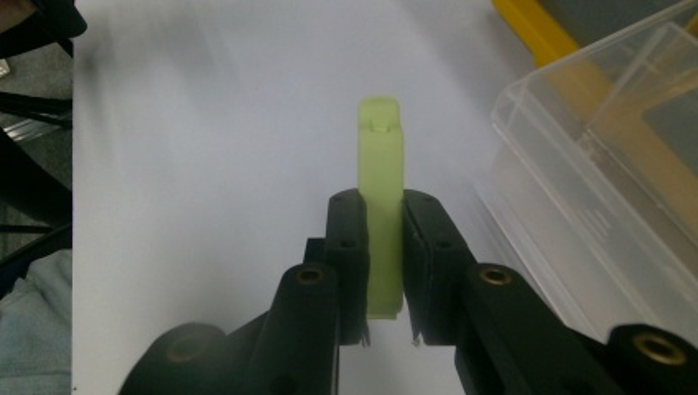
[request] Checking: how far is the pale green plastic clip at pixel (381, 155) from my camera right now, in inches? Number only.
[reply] 3.4
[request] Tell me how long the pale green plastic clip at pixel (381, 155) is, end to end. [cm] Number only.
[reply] 5.6
